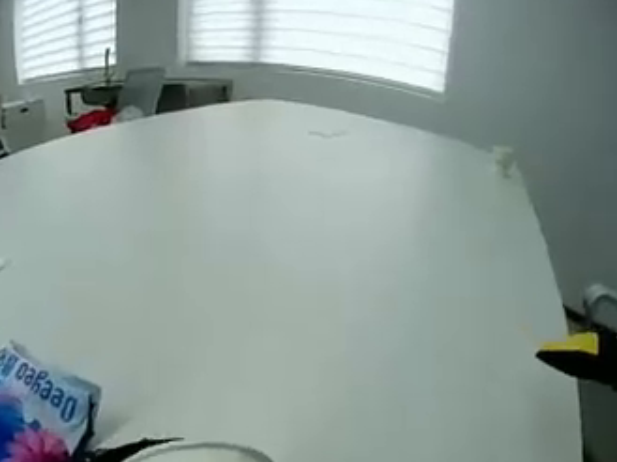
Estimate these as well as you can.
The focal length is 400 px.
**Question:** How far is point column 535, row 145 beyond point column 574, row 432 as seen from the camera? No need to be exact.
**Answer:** Relative to the camera, point column 535, row 145 is deeper than point column 574, row 432 by 60 inches.

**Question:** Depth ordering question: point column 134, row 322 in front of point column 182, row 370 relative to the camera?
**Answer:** no

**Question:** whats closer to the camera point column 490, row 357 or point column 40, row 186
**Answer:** Between point column 490, row 357 and point column 40, row 186, the lens is nearest to point column 490, row 357.

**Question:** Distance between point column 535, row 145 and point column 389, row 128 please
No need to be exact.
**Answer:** The Euclidean distance from point column 535, row 145 to point column 389, row 128 measures 36 inches.

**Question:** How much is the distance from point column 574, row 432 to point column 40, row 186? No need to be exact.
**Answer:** The distance from point column 574, row 432 to point column 40, row 186 is 34 inches.

